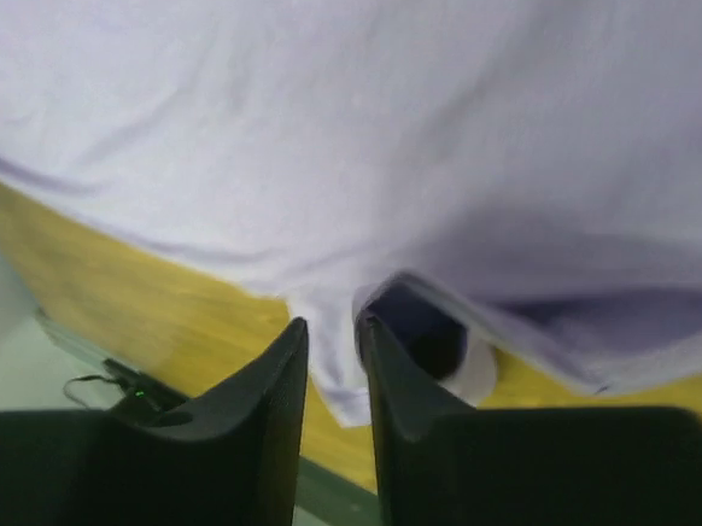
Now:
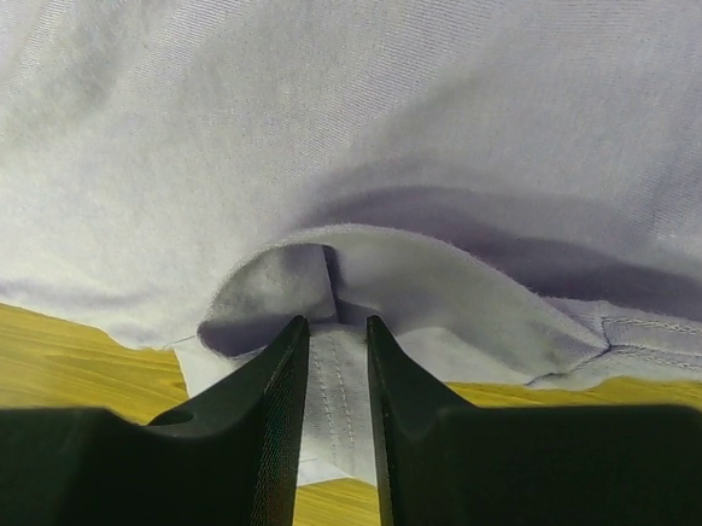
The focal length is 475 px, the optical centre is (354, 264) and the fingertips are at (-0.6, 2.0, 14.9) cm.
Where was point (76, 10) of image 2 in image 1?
[229, 46]
